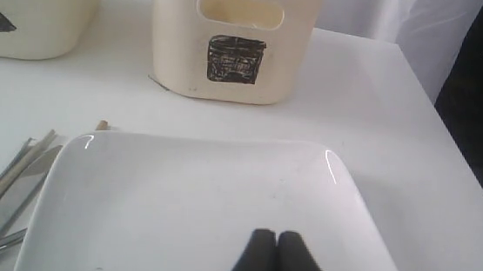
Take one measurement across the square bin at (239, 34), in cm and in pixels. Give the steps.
Real span ≈ 16.1 cm
Opposite edges: (152, 29), (311, 29)
Span in pixels = 311 − 152 = 159 px
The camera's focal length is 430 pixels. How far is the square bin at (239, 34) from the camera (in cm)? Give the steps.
Distance from the camera = focal length × real span / span in pixels = 430 × 16.1 / 159 = 43.5 cm
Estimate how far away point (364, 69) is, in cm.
64.3
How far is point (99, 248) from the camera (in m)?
0.302
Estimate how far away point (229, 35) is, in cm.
41.9
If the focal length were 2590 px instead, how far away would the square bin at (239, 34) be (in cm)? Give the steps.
Distance from the camera = focal length × real span / span in pixels = 2590 × 16.1 / 159 = 262.3 cm
